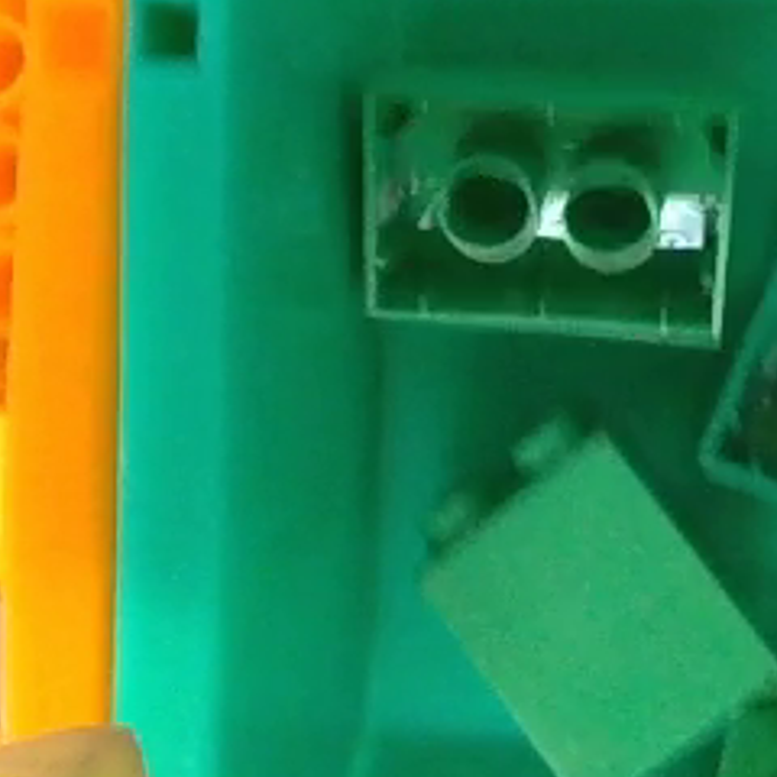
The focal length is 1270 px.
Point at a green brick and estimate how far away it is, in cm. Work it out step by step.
Location: (568, 587)
Edges: (490, 682), (682, 538)
Span in the image = √((682 - 490)² + (682 - 538)²) = 240 px
Physical span ≈ 3.1 cm
Depth = focal length · physical span / span in the image = 1270 · 3.1 / 240 = 16.4 cm
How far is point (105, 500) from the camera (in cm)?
12.1
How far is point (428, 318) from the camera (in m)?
0.177
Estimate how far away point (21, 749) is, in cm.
8.6
